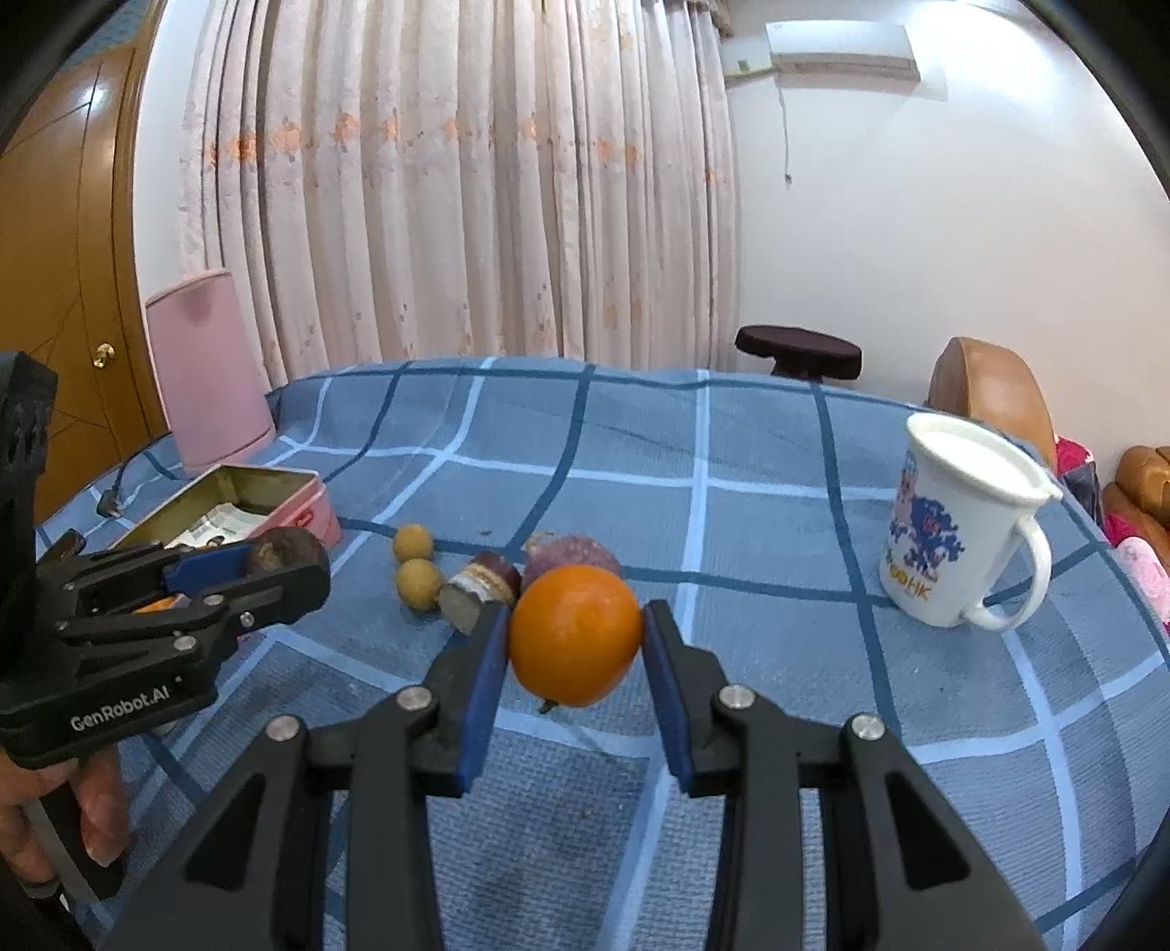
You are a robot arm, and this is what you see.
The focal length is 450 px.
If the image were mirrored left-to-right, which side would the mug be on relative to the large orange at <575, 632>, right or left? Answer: left
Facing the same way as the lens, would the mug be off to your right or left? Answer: right
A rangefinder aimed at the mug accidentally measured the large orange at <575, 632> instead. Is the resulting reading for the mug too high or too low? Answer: too low
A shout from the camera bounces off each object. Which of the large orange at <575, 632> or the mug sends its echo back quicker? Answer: the large orange
